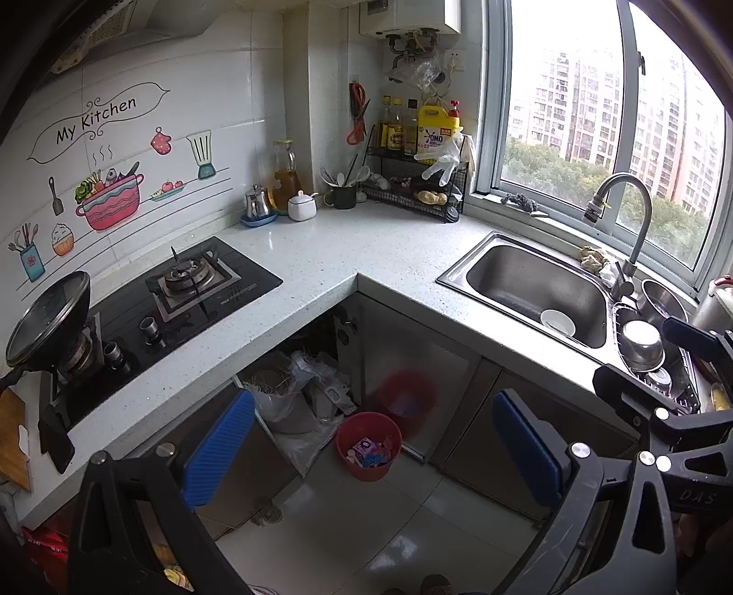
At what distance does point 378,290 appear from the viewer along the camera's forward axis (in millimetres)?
595

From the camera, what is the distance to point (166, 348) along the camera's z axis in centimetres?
41.1

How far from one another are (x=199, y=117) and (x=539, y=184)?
1.13 meters

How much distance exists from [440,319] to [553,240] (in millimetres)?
559

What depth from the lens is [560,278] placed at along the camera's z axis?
2.252ft

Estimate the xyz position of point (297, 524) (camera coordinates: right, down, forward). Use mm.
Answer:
(-269, 796, 775)

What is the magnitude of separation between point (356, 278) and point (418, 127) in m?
0.59

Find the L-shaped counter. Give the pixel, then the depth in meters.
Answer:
[321,256], 0.665 meters

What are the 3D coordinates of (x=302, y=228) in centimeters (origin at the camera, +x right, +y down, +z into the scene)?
(-20.7, -24.1, 80.9)

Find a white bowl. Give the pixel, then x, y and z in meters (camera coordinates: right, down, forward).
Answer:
(558,323), at (0.520, 0.043, 0.647)

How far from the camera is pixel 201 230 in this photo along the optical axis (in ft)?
2.51

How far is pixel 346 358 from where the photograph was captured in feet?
2.89

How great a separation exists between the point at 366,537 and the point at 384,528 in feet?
0.25

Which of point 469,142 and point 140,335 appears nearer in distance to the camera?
point 140,335

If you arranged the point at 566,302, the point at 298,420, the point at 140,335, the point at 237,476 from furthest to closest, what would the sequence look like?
1. the point at 298,420
2. the point at 566,302
3. the point at 237,476
4. the point at 140,335

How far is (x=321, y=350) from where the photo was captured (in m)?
0.99

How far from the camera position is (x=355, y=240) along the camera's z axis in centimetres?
73.7

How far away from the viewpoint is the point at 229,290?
1.785 ft

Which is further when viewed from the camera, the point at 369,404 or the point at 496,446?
the point at 369,404
